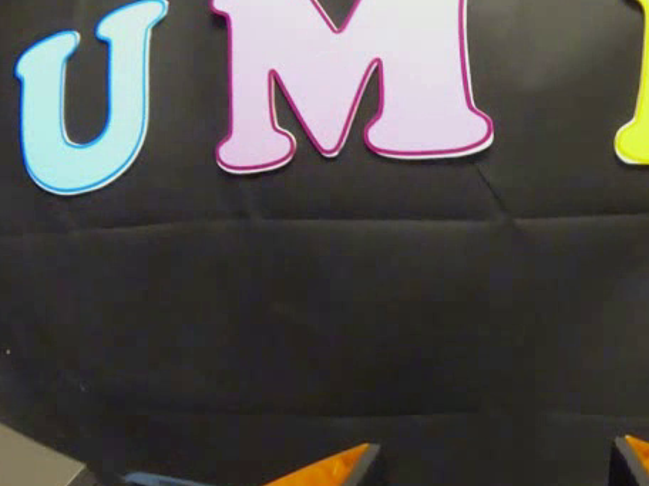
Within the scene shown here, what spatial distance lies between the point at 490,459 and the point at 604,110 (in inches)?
24.52

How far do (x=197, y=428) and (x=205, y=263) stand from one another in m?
0.367

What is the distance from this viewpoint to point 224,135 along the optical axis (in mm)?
593

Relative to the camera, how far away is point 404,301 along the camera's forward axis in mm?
584

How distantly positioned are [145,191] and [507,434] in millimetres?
685

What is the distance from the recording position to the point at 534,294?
0.530 meters

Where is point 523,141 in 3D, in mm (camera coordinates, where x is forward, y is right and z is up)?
(481, 221, 138)

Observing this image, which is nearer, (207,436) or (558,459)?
(558,459)

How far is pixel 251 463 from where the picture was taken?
755mm

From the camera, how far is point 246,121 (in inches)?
22.73

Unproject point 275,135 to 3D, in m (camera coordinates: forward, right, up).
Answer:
(0.572, -0.070, 0.153)

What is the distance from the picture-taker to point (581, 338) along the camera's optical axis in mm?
528

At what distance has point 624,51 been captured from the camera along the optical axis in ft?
1.341

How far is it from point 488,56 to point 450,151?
0.455 ft

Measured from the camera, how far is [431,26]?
474mm

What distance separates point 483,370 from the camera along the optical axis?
58.3 centimetres

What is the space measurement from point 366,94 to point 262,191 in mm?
191

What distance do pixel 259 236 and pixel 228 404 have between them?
33.8cm

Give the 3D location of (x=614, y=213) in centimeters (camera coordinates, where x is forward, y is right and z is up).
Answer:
(47.0, 34.3, 4.3)

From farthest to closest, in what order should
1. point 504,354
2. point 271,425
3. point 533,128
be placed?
point 271,425, point 504,354, point 533,128

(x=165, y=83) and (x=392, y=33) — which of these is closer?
(x=392, y=33)

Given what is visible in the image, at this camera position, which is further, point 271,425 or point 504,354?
point 271,425

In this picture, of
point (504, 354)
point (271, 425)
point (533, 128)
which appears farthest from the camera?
point (271, 425)
